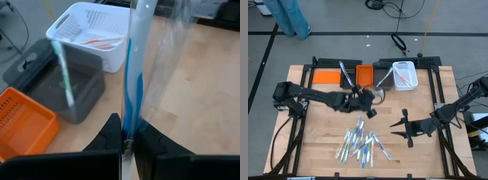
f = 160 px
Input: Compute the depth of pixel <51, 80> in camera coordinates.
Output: 41.6 cm
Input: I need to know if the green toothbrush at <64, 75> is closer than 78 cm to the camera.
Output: Yes
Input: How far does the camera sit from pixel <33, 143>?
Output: 26.8 cm
